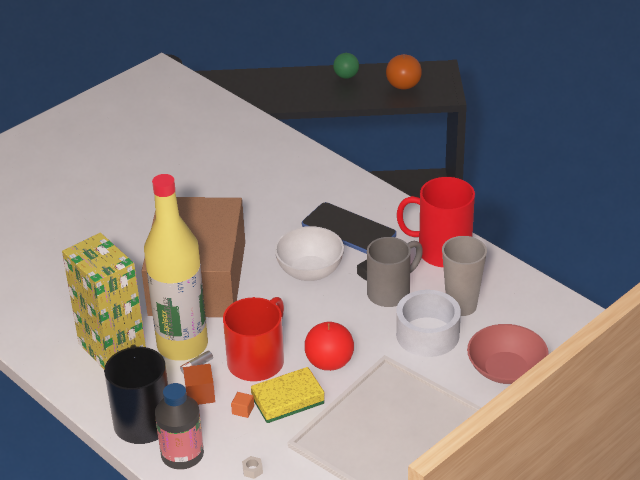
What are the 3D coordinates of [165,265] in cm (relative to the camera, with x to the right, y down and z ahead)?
(-21.3, 3.5, 198.3)

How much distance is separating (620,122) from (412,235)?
206.2 cm

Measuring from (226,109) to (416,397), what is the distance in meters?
0.793

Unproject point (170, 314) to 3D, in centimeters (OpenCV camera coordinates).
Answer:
(-21.2, 10.6, 204.1)

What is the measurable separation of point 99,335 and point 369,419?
401 mm

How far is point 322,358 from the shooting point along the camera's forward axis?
203.6 cm

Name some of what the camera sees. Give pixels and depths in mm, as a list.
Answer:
- battery (198, 360): 2079 mm
- tray (381, 424): 1987 mm

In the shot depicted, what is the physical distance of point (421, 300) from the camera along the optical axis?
7.002 feet

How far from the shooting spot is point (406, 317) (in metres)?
2.136

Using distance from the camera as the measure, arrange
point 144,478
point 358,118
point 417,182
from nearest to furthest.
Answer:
point 144,478, point 417,182, point 358,118

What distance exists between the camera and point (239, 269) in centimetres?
222.5

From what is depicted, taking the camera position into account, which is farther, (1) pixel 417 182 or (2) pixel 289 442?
(1) pixel 417 182

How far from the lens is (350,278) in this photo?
2230 mm

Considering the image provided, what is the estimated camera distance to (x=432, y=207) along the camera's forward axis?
2.179m

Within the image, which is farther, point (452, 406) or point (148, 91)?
point (148, 91)

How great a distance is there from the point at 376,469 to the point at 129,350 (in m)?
0.373

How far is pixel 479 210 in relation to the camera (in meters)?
3.866

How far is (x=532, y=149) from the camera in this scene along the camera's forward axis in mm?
4074
